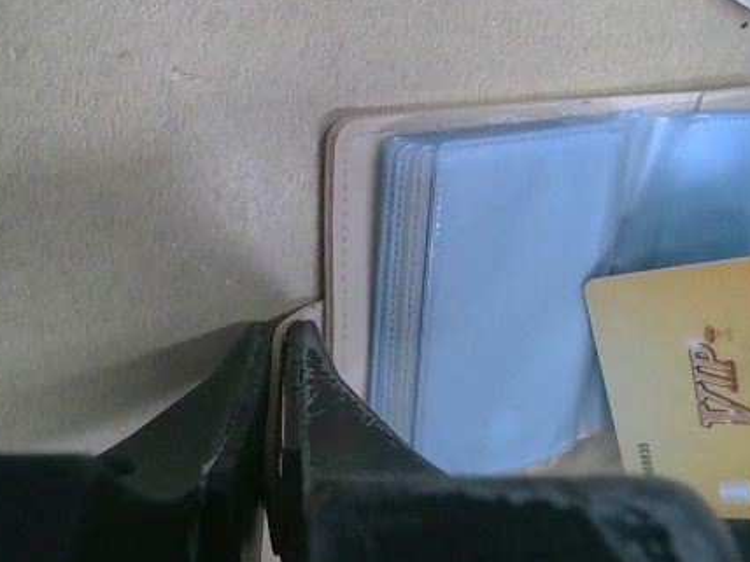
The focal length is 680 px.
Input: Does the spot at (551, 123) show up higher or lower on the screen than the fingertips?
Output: Higher
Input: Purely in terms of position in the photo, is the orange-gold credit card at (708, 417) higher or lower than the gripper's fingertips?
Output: Lower
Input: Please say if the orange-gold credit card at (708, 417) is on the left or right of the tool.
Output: Right
